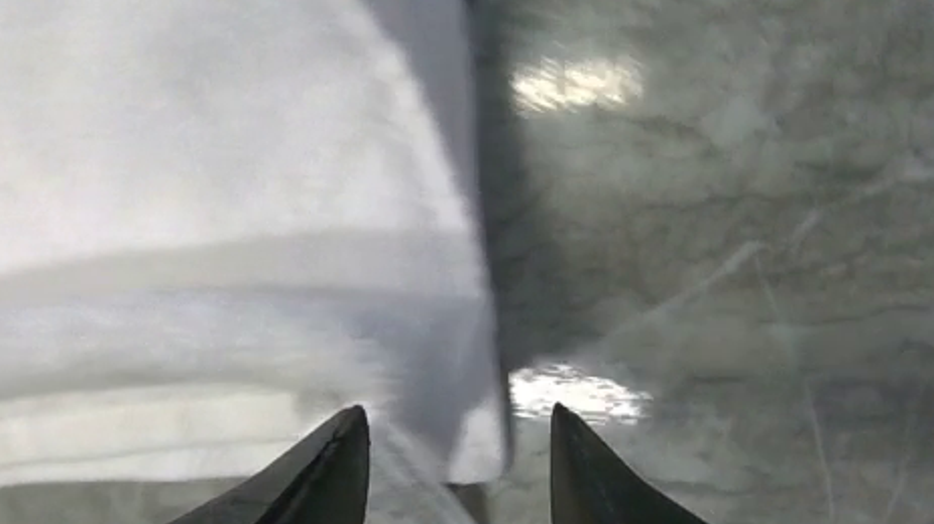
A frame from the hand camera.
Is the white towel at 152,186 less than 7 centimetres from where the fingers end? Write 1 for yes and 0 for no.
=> 0
